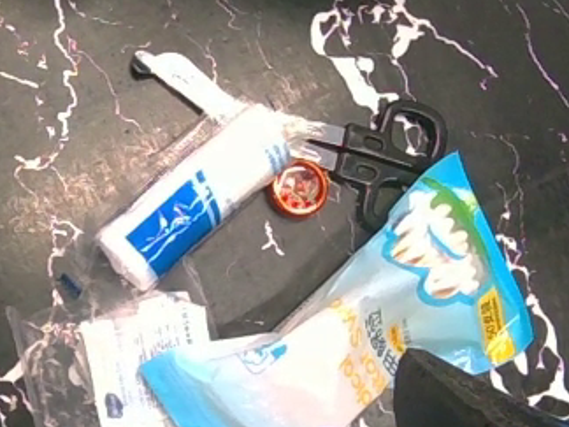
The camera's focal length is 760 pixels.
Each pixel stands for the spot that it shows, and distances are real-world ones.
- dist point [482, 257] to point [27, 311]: 7.7in.
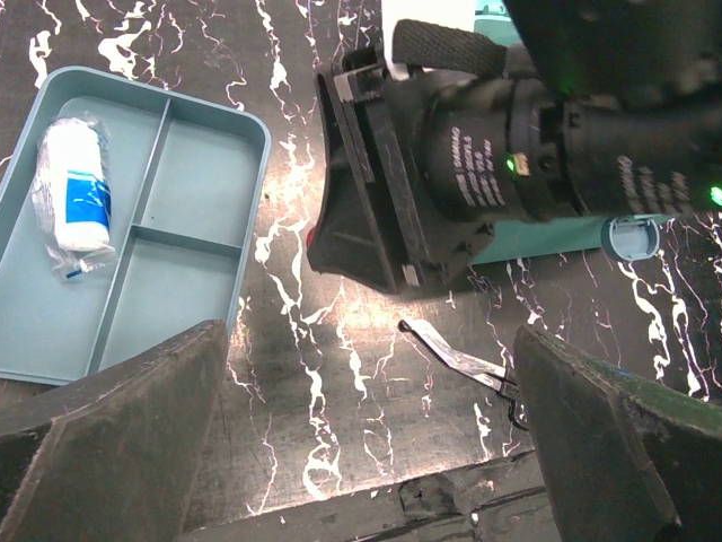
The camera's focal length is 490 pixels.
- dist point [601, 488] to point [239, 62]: 16.6in.
